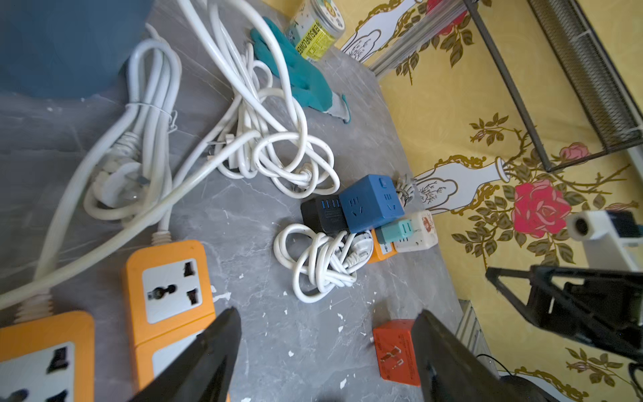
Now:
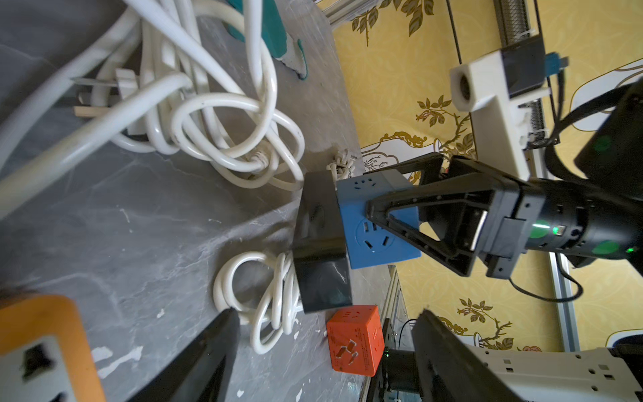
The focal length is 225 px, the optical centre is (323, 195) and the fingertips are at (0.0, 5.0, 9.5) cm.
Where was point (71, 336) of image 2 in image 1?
[201, 263]
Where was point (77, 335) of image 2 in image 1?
[204, 263]
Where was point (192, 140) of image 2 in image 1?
[264, 165]
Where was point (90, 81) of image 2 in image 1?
[214, 142]
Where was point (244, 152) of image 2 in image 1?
[294, 167]
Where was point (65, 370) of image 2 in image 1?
[198, 279]
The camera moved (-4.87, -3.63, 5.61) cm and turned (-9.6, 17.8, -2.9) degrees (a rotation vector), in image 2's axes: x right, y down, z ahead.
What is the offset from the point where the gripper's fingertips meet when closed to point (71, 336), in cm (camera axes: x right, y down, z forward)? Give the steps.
Same point in image 1: (201, 263)
Lens distortion: small
With the camera's turn undone = (201, 263) rotated by (9.6, -17.8, 2.9) degrees = (93, 226)
Disparity in y = 226 - 336 = -110 px
Pixels from centre = 226 - 195 = 31 px
Depth = (focal length * move down - pixels from centre * move ahead) / disparity = (225 * (-3.63) - 31 * 5.61) / (-110) = (-816.75 - 173.91) / (-110) = -990.66 / (-110) = 9.0 cm
Right of the camera: about -10.1 cm
Down from the camera: about 5.3 cm
From the fingertips = (right, down, depth) - fingertips = (-10.1, 5.3, 9.0) - (0.0, 5.0, 9.5) = (-10.1, 0.3, -0.5) cm
Between the fingers? no
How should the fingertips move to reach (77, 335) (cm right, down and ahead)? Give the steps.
Same point in image 1: (204, 263)
Lens distortion: small
With the camera's turn undone = (204, 263) rotated by (9.6, -17.8, 2.9) degrees = (97, 226)
Disparity in y = 226 - 335 = -109 px
Pixels from centre = 226 - 195 = 31 px
Depth = (focal length * move down - pixels from centre * move ahead) / disparity = (225 * (-3.63) - 31 * 5.61) / (-109) = (-816.75 - 173.91) / (-109) = -990.66 / (-109) = 9.1 cm
Right of the camera: about -10.0 cm
Down from the camera: about 5.3 cm
From the fingertips = (right, down, depth) - fingertips = (-10.0, 5.3, 9.1) - (0.0, 5.0, 9.5) = (-10.0, 0.3, -0.4) cm
Between the fingers? no
